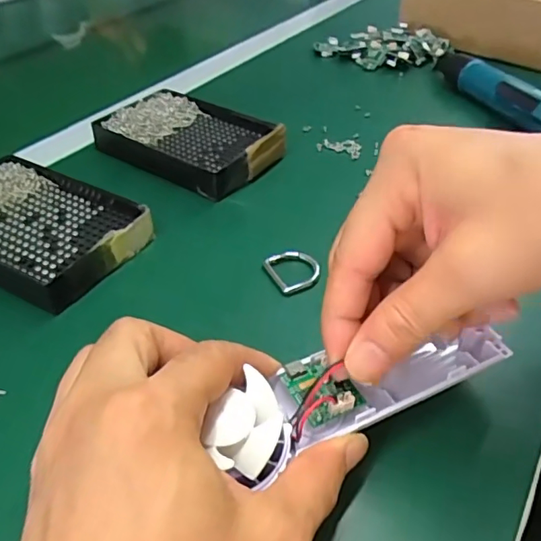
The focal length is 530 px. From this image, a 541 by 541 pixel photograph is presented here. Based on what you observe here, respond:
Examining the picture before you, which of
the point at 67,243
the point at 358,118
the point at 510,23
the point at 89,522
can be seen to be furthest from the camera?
the point at 510,23

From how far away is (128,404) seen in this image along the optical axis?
0.17 m

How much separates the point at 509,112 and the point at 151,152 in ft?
1.05

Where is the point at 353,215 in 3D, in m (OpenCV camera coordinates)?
(0.032, -0.021, 0.208)

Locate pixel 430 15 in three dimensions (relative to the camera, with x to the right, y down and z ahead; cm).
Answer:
(18.4, -29.5, 61.4)

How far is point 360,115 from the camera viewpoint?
50.7cm

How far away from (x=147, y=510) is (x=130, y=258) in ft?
0.70

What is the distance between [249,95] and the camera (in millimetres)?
541

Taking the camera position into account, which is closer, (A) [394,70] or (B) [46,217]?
(B) [46,217]

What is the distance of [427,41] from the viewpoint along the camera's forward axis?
60.6 centimetres

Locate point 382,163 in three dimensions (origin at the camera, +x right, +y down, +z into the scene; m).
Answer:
(0.042, -0.040, 0.201)

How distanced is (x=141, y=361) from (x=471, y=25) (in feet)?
1.86

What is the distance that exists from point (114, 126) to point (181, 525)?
1.176 feet

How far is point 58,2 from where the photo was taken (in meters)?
0.86

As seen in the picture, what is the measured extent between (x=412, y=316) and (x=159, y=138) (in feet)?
0.99

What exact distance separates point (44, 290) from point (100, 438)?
0.527 feet

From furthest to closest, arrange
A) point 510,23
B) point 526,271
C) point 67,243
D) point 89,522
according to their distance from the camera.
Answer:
1. point 510,23
2. point 67,243
3. point 526,271
4. point 89,522

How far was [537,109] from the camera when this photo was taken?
446 mm

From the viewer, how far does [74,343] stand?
29.1cm

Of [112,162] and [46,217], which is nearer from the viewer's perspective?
[46,217]

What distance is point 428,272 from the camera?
198 millimetres

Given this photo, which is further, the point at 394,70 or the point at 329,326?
the point at 394,70

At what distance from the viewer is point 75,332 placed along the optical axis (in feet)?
0.97
